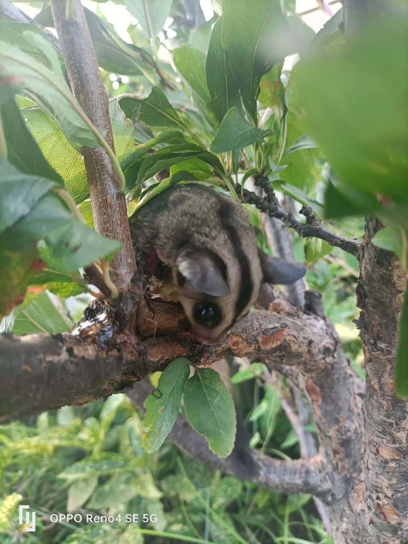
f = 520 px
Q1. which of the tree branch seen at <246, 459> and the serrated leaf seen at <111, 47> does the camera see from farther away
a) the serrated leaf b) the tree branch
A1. b

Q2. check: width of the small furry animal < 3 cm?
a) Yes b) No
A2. b

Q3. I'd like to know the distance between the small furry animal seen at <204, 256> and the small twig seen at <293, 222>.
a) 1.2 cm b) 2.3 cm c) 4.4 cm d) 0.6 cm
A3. c

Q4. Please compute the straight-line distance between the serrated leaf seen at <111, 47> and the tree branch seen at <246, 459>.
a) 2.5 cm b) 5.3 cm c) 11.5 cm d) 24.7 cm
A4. d

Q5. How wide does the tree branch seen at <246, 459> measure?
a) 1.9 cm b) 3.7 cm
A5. a

